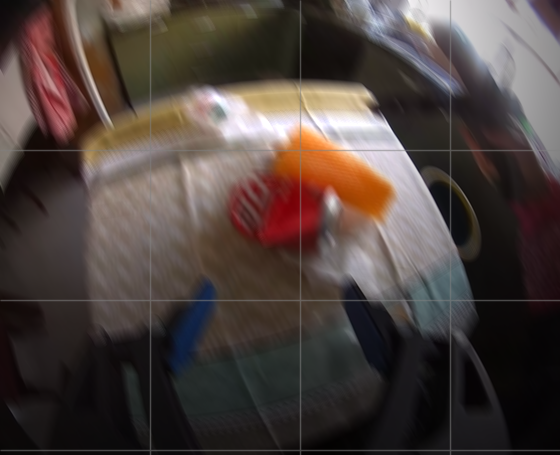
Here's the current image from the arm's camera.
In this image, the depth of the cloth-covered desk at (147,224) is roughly 24.9 cm.
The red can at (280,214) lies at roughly 21.2 cm from the camera.
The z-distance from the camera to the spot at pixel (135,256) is 23.1 cm.
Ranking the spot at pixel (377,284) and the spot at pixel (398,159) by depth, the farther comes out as the spot at pixel (398,159).
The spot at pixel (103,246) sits 22.7 cm from the camera.
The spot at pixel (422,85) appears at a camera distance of 55.6 cm.
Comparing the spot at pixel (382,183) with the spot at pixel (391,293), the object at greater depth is the spot at pixel (391,293).
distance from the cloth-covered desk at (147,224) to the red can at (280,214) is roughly 18.0 cm
